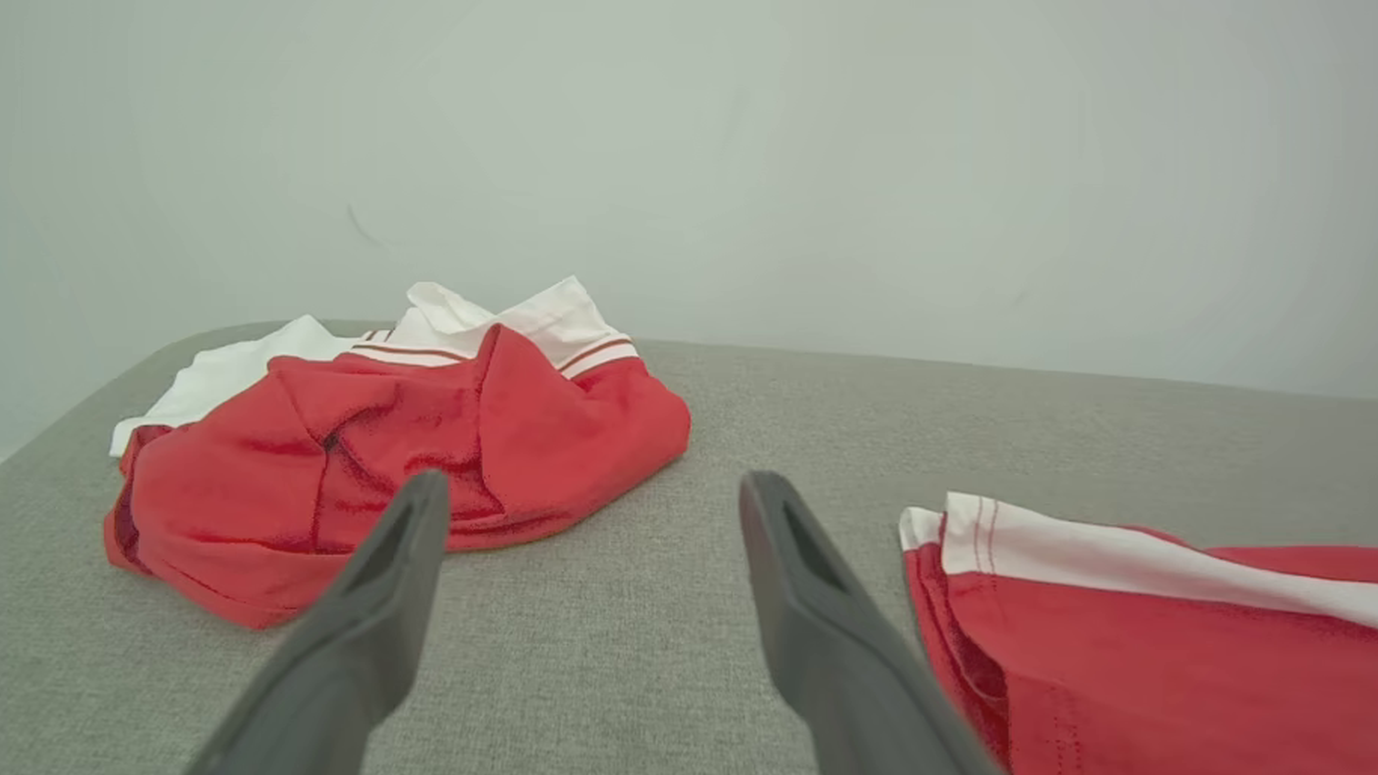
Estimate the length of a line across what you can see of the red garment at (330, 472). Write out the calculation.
Physical size ≈ 22.2 cm
Edge pixels: (106, 546), (645, 370)
Size in the image = √((645 - 106)² + (546 - 370)²) = 567 px
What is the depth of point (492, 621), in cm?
24.4
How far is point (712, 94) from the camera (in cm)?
54.1
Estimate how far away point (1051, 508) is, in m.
0.303
